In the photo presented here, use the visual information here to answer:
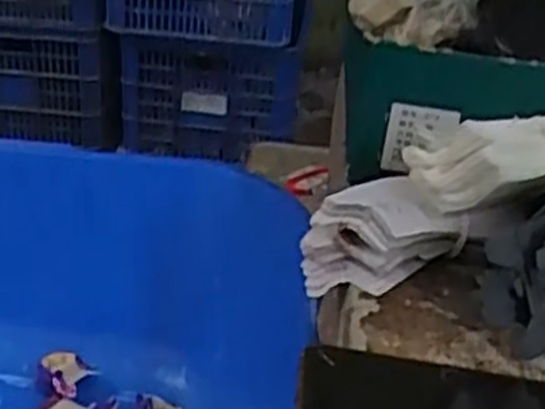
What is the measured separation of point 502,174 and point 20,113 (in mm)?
1803

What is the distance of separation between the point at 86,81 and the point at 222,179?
1417 mm

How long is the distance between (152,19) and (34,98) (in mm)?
345

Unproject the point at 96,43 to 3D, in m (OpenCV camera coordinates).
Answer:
(-0.411, -0.375, 2.019)

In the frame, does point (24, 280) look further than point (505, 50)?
Yes

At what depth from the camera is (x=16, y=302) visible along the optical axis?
2.823 feet

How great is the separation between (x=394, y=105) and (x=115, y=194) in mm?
301

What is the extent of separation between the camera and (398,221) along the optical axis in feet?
1.57

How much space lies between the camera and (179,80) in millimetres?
2114

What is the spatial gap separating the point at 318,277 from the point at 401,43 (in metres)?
0.16

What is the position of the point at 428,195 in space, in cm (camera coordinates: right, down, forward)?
(8.2, -0.5, 47.5)

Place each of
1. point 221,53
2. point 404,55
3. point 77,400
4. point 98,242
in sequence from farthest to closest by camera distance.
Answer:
1. point 221,53
2. point 98,242
3. point 77,400
4. point 404,55

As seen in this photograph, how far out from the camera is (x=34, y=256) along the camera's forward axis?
830 millimetres

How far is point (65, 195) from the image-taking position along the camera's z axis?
770 millimetres

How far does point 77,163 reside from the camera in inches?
28.88

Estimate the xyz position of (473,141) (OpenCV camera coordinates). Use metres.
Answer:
(0.104, -0.033, 0.469)

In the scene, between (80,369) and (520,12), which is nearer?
(520,12)

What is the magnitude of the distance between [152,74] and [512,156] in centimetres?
169.8

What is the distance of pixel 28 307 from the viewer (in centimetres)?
86.5

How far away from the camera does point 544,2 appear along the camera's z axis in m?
0.54

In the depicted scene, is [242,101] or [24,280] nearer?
[24,280]

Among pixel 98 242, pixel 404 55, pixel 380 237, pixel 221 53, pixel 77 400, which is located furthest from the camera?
pixel 221 53

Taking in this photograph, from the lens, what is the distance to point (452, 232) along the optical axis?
0.49 metres
